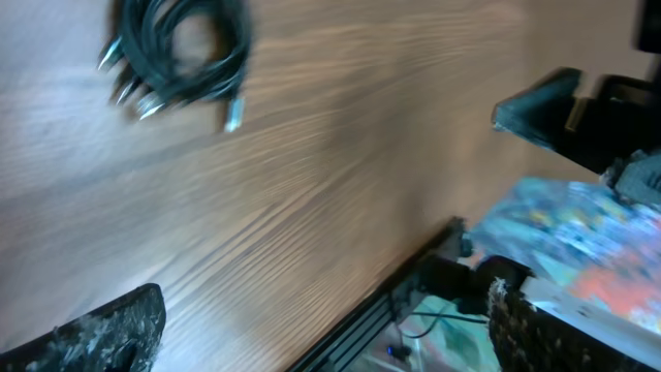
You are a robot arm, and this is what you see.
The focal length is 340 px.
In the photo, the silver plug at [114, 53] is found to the left of the gripper.
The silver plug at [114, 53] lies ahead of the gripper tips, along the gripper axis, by 196 mm.
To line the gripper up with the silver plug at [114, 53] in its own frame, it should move 162 mm to the left and 52 mm up.
